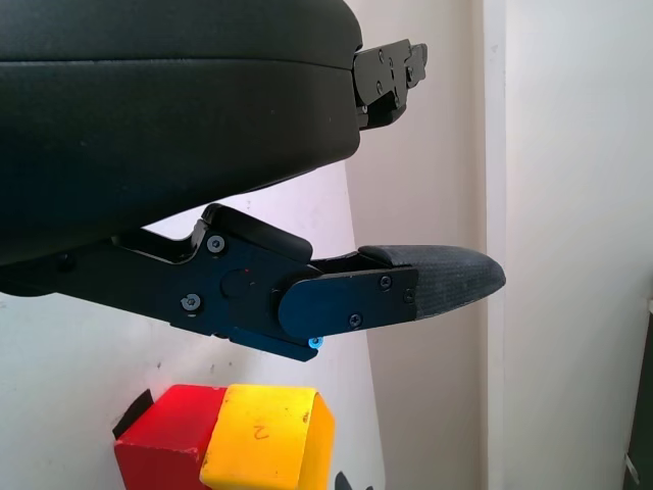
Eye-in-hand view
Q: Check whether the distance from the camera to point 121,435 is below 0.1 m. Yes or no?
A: No.
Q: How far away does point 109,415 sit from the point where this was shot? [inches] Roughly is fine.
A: 6 in from the camera.
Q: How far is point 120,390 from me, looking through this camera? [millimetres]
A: Around 149 mm.
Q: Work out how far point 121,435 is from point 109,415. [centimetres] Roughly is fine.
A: My estimate is 1 cm.
